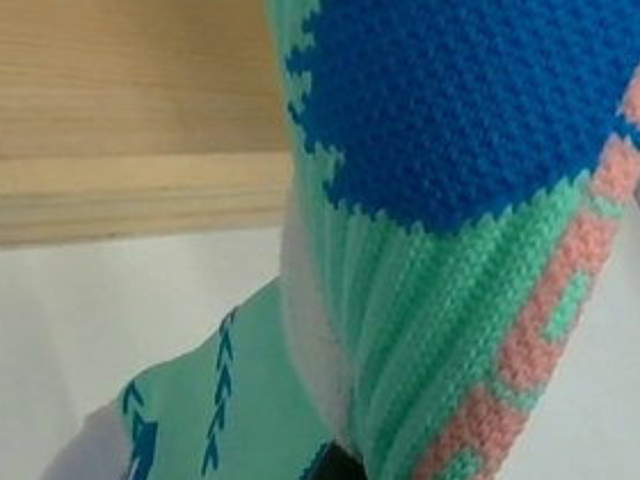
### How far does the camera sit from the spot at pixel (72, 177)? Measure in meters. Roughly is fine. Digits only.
0.36

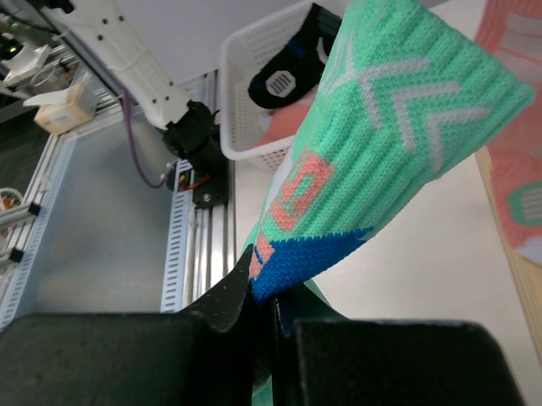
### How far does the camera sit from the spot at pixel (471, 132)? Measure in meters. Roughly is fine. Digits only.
0.07

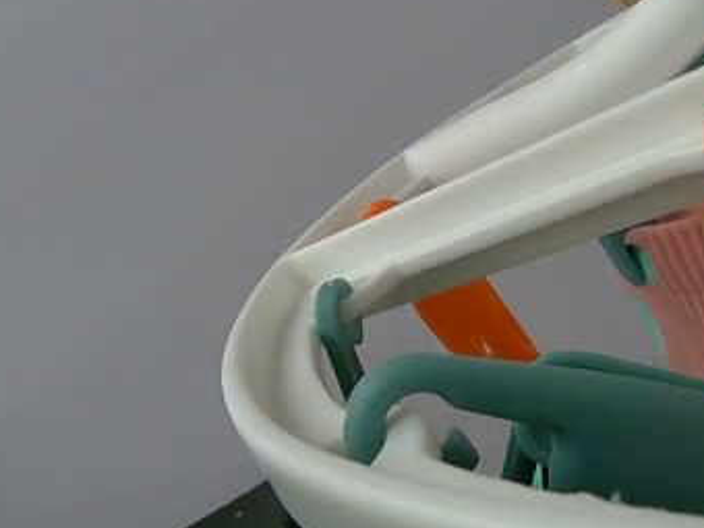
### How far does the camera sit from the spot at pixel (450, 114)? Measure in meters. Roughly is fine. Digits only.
0.74

